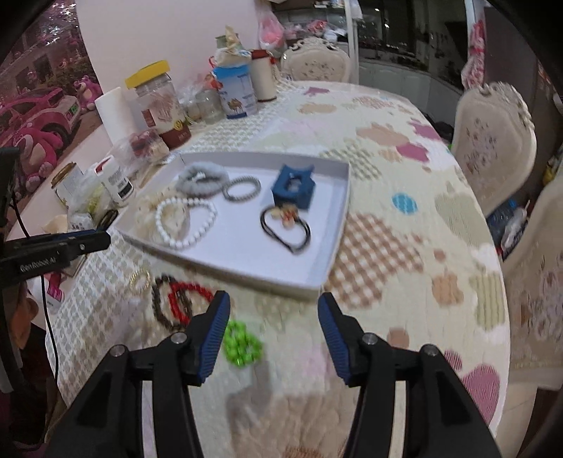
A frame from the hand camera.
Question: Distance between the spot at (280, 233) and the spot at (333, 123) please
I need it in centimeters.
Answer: 36.0

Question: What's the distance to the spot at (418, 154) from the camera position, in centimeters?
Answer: 34.1

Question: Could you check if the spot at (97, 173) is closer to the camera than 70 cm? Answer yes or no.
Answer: Yes

